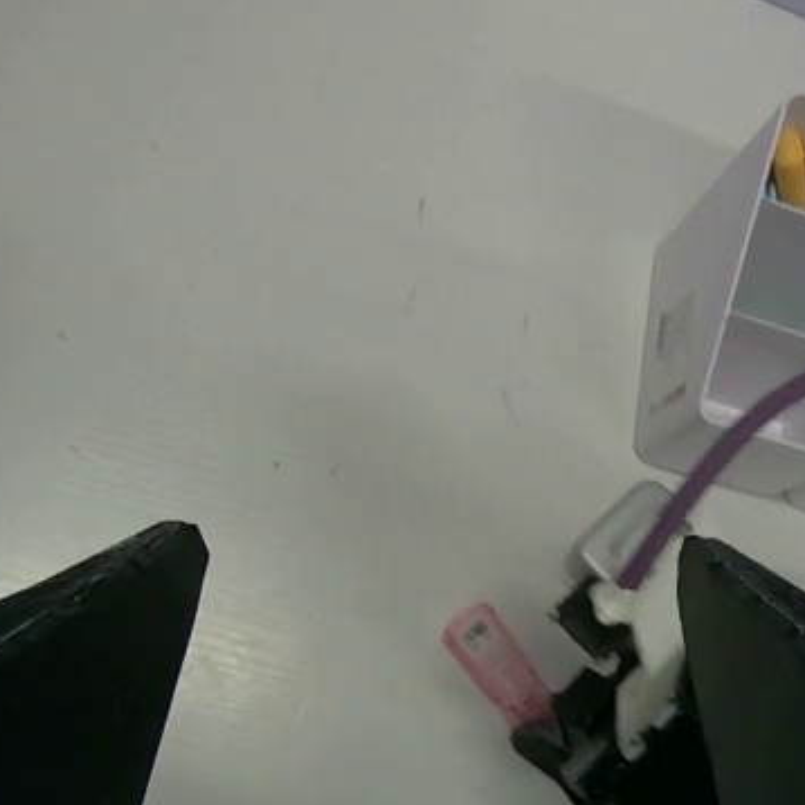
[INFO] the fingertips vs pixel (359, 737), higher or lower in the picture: higher
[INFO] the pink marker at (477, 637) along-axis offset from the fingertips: 4.5 in
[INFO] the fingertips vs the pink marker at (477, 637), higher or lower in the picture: higher
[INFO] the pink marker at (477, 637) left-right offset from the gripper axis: right 0.3 in
